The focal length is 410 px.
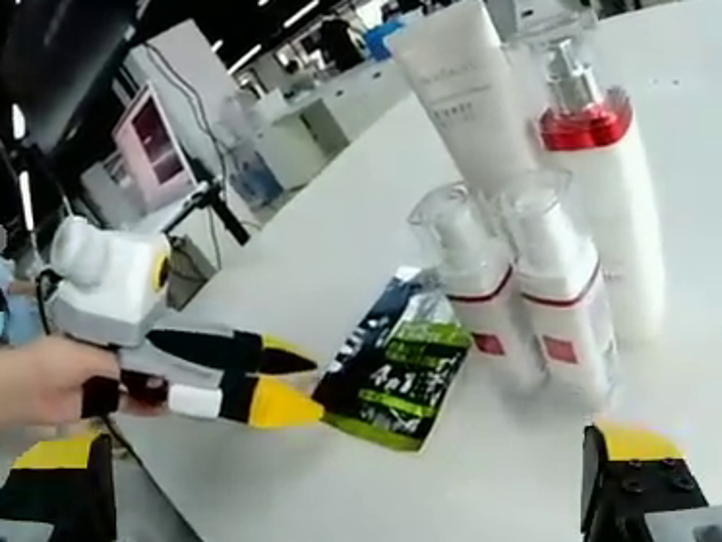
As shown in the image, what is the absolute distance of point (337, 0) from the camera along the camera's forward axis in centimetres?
456.4

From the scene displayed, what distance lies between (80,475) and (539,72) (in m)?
0.20

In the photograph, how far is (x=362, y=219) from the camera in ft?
1.75

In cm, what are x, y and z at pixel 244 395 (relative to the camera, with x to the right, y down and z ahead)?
(-7.2, 7.9, 24.2)

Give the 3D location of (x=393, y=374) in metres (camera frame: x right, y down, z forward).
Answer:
(0.023, 0.071, 0.274)

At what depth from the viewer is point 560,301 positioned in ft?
0.45

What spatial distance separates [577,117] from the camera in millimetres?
136

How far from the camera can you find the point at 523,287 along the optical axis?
15.2 cm

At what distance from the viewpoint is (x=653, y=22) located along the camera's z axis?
0.55m

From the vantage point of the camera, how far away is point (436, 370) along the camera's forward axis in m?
0.26

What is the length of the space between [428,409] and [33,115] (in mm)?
1165

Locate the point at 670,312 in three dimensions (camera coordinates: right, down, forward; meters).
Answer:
(0.177, 0.025, 0.184)

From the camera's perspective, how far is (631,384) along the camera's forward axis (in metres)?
0.17

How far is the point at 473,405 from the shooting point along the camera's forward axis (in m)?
0.22

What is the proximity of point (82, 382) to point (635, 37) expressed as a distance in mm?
908

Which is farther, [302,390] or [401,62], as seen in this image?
[302,390]

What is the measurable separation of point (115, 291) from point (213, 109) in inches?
170.43

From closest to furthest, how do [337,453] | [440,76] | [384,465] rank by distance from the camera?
1. [440,76]
2. [384,465]
3. [337,453]

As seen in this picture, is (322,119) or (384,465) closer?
(384,465)

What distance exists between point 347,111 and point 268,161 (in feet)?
4.06

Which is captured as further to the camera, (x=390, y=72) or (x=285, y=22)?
(x=285, y=22)

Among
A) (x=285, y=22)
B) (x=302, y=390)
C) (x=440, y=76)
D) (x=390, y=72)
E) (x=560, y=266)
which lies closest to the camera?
(x=560, y=266)

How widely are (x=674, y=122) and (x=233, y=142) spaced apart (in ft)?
13.55
